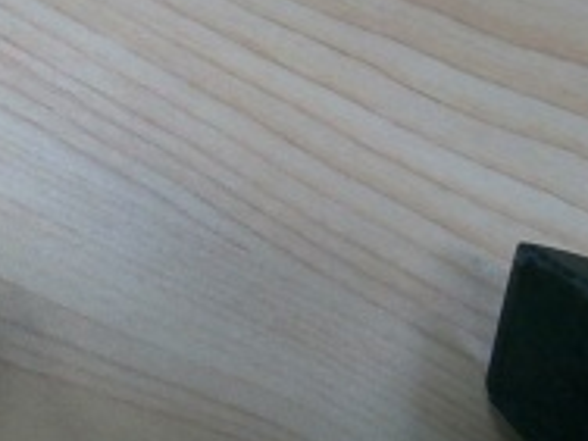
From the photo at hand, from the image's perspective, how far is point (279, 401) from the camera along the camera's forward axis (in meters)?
0.102

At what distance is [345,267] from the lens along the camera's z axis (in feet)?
0.376

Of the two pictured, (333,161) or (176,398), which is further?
(333,161)

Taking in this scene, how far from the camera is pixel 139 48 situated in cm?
13.0

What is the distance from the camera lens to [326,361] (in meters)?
0.106

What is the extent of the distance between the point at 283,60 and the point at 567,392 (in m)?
0.078

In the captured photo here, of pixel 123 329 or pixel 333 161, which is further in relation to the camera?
pixel 333 161

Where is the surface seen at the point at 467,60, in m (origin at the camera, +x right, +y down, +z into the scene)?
(0.032, -0.030, 0.141)

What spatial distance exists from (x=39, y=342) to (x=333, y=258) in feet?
0.162

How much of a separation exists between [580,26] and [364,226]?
0.218 ft

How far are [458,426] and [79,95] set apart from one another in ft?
0.277

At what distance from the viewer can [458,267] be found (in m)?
0.118

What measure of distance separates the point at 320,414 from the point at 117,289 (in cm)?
3.6

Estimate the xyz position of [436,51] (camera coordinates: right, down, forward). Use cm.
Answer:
(2.6, -3.2, 14.1)

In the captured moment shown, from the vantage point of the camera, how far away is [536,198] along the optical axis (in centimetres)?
12.8

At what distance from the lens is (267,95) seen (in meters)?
0.129

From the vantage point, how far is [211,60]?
0.131 meters

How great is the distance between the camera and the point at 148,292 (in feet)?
0.348

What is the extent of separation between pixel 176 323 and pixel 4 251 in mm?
31

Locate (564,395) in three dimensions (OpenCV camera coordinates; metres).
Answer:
(0.030, 0.020, 0.084)
